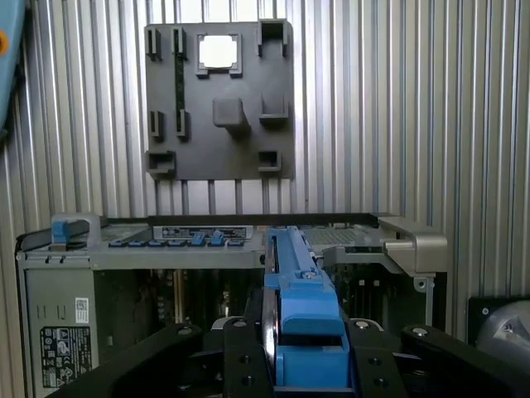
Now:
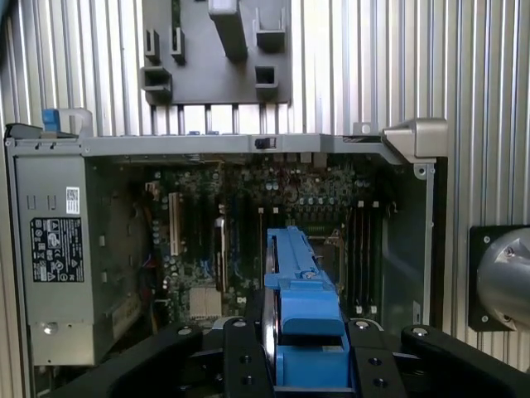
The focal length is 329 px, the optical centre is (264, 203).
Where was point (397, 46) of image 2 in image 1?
[399, 124]
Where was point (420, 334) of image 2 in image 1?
on the gripper
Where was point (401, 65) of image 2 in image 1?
[402, 142]
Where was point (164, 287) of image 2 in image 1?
hidden
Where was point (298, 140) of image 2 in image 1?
hidden
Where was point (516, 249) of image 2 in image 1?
[514, 326]
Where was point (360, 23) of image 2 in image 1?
[363, 100]
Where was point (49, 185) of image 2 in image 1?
[58, 296]
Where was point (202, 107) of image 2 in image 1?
[205, 181]
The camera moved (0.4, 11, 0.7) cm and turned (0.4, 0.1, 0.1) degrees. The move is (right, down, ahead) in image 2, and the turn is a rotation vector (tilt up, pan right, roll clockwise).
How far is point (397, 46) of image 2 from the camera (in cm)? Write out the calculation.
Same point in image 1: (399, 124)
Lens distortion: small
With the camera's turn undone = (399, 124) rotated by (-0.4, -0.1, -0.1) degrees = (398, 126)
Shift in y = 126 - 46 = 80 px
Pixels from centre = 126 - 203 = -77 px
Depth = (focal length * move down - pixels from centre * move ahead) / shift = (329 * 11 - (-77) * 0.7) / 80 = (3619 - (-53.9)) / 80 = 3672.9 / 80 = 45.9 cm
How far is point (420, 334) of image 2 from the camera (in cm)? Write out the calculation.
Same point in image 1: it moves with the camera, so can't triangulate
Estimated depth ≈ 11.1 cm
